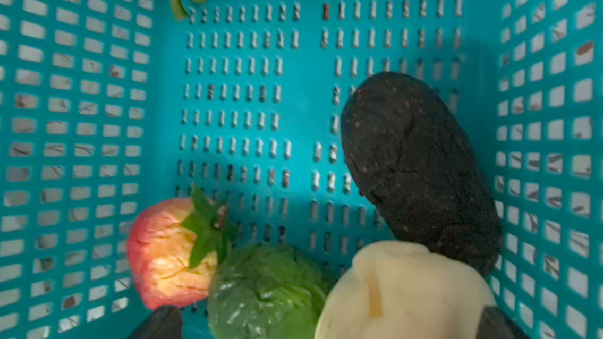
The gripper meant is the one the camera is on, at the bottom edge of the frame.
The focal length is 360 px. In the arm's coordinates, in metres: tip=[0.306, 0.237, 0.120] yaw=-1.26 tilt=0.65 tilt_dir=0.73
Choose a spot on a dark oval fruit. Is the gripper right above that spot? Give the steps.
Dark oval fruit: pixel (420, 168)
Where the gripper would land: (344, 301)
Error right in the image: about 0.023 m
Error up in the image: about 0.040 m
Image right, in the arm's axes = (cos(yaw), sin(yaw)) = (cos(-1.26), sin(-1.26)) = (0.306, -0.952)
Image up, in the arm's axes = (-sin(yaw), cos(yaw)) = (0.952, 0.306)
Move = error right * image right + error up * image up = 0.023 * (0.306, -0.952) + 0.040 * (0.952, 0.306) = (0.045, -0.010) m
Target = tip + move = (0.306, 0.237) + (0.045, -0.010) = (0.351, 0.227) m
Length of the move = sqrt(0.045^2 + (-0.010)^2) = 0.046 m
Lined up (within 0.02 m)? 0.046 >= 0.02, so no
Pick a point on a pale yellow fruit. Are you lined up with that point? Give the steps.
Pale yellow fruit: pixel (398, 327)
Where the gripper would land: (344, 301)
Error right in the image: about 0.016 m
Error up in the image: about -0.004 m
Image right, in the arm's axes = (cos(yaw), sin(yaw)) = (cos(-1.26), sin(-1.26)) = (0.306, -0.952)
Image up, in the arm's axes = (-sin(yaw), cos(yaw)) = (0.952, 0.306)
Move = error right * image right + error up * image up = 0.016 * (0.306, -0.952) + (-0.004) * (0.952, 0.306) = (0.001, -0.016) m
Target = tip + move = (0.306, 0.237) + (0.001, -0.016) = (0.307, 0.221) m
Length of the move = sqrt(0.001^2 + (-0.016)^2) = 0.016 m
Lined up (within 0.02 m)? 0.016 < 0.02, so yes
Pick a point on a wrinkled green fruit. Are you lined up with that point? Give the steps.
Wrinkled green fruit: pixel (265, 322)
Where the gripper would land: (344, 301)
Error right in the image: about -0.039 m
Error up in the image: about -0.018 m
Image right, in the arm's axes = (cos(yaw), sin(yaw)) = (cos(-1.26), sin(-1.26)) = (0.306, -0.952)
Image up, in the arm's axes = (-sin(yaw), cos(yaw)) = (0.952, 0.306)
Move = error right * image right + error up * image up = -0.039 * (0.306, -0.952) + (-0.018) * (0.952, 0.306) = (-0.029, 0.032) m
Target = tip + move = (0.306, 0.237) + (-0.029, 0.032) = (0.277, 0.269) m
Length of the move = sqrt((-0.029)^2 + 0.032^2) = 0.043 m
Lined up (within 0.02 m)? 0.043 >= 0.02, so no
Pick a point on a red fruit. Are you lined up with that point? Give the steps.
Red fruit: pixel (168, 250)
Where the gripper would land: (344, 301)
Error right in the image: about -0.097 m
Error up in the image: about 0.003 m
Image right, in the arm's axes = (cos(yaw), sin(yaw)) = (cos(-1.26), sin(-1.26)) = (0.306, -0.952)
Image up, in the arm's axes = (-sin(yaw), cos(yaw)) = (0.952, 0.306)
Move = error right * image right + error up * image up = -0.097 * (0.306, -0.952) + 0.003 * (0.952, 0.306) = (-0.027, 0.093) m
Target = tip + move = (0.306, 0.237) + (-0.027, 0.093) = (0.279, 0.330) m
Length of the move = sqrt((-0.027)^2 + 0.093^2) = 0.097 m
Lined up (within 0.02 m)? 0.097 >= 0.02, so no
